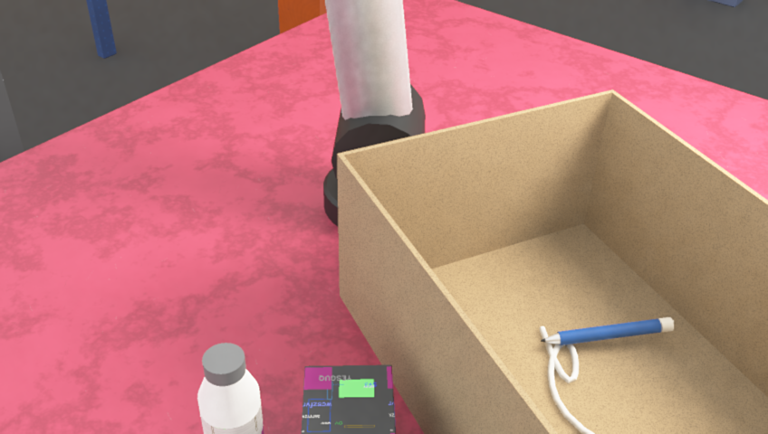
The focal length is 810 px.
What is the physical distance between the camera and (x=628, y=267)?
2.810 ft

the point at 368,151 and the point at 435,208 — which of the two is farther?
the point at 435,208

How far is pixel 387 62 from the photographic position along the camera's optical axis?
0.791 metres

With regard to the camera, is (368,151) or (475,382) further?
(368,151)

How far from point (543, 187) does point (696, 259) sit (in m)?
0.169

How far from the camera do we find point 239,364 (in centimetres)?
57.5

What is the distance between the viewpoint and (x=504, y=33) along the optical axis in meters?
1.316

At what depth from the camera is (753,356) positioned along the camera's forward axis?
0.724 m

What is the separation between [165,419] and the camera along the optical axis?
0.690 m

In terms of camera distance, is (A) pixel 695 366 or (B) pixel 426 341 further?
(A) pixel 695 366

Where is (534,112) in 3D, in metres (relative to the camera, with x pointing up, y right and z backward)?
(0.101, 0.145, -0.782)

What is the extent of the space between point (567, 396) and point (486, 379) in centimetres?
20.4

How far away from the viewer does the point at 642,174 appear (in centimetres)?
80.1

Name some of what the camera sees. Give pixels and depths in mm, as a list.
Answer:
- marker [611,331]: 750 mm

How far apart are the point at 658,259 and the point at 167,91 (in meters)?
0.702

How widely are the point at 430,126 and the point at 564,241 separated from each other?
0.916 feet

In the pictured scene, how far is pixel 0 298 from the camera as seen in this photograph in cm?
80.3

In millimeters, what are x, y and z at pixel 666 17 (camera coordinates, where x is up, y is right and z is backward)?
(719, 1015, -2921)
